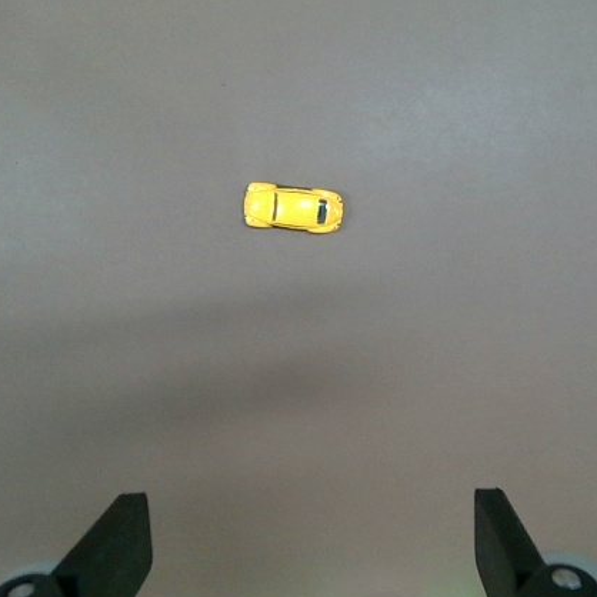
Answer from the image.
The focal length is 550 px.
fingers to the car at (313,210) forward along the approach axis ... 43.3 cm.
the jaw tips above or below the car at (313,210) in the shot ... Below.
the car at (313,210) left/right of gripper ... Left.
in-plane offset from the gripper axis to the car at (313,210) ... 2.4 cm to the left, then 10.2 cm up.
